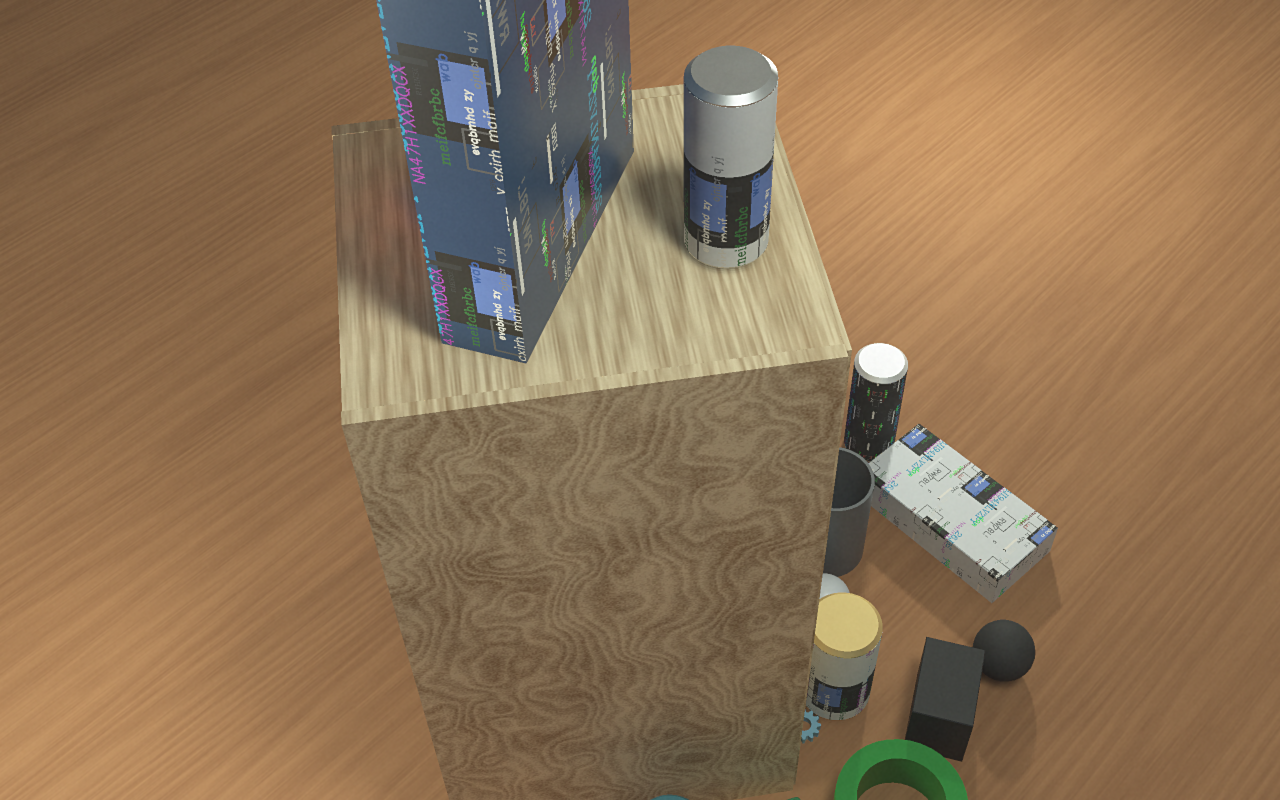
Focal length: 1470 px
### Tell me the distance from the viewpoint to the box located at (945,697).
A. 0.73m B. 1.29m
B

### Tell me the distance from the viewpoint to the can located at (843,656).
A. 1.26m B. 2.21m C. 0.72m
A

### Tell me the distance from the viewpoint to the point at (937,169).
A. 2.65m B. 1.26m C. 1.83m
C

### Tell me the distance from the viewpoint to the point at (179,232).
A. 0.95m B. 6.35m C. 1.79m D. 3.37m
C

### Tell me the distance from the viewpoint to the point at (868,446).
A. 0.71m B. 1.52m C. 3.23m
B

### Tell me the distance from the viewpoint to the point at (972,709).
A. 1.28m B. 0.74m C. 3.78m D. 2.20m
A

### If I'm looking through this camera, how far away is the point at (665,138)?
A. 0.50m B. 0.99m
B

